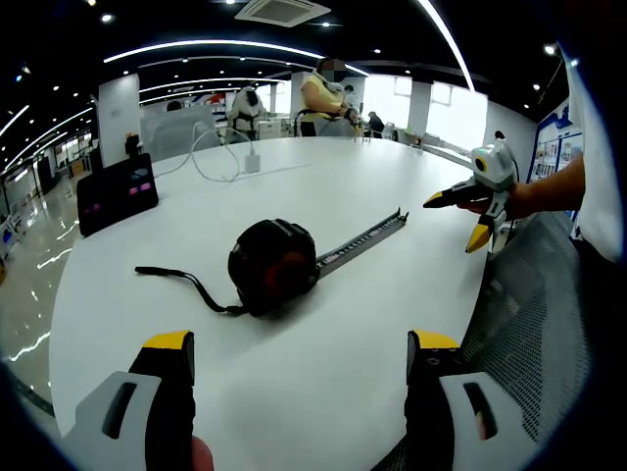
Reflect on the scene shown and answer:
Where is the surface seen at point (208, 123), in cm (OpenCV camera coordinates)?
(-60.8, -69.8, 101.1)

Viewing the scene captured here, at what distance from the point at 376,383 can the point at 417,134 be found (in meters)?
5.756

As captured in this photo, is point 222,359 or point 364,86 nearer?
point 222,359

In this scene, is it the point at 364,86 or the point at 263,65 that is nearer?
the point at 263,65

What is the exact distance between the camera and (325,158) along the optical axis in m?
0.798

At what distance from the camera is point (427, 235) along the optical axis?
1.164 ft

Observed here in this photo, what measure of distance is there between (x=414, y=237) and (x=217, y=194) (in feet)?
1.430

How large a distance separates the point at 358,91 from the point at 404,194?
21.706 feet

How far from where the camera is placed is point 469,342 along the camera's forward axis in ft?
0.549

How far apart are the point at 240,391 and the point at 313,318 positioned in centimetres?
10.6

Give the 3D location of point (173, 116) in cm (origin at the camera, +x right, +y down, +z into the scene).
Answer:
(-76.9, -69.7, 84.6)

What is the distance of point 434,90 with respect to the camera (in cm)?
363.4

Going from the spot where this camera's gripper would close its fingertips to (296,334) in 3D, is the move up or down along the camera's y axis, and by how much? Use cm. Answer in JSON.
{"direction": "down", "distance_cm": 3.5}

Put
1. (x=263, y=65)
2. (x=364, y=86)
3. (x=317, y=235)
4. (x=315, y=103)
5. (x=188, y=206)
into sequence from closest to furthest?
(x=317, y=235)
(x=188, y=206)
(x=315, y=103)
(x=263, y=65)
(x=364, y=86)

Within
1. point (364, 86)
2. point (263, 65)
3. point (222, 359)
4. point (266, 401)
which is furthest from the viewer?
point (364, 86)

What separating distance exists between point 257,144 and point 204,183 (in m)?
0.617

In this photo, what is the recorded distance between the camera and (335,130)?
1.529 metres

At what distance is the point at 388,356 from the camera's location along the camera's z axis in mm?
170

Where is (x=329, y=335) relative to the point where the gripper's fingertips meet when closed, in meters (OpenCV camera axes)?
(0.018, 0.039, 0.077)

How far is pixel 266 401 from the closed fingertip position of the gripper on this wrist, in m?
0.089

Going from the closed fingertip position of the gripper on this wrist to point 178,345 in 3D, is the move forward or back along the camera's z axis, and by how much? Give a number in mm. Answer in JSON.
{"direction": "back", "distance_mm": 41}

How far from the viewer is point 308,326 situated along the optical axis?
198mm

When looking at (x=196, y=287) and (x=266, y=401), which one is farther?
(x=196, y=287)

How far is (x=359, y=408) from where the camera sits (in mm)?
129

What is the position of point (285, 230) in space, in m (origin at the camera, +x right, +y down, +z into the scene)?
(-0.020, -0.007, 0.178)

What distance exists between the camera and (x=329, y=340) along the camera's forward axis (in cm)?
18.8

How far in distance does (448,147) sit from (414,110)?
4.563 ft
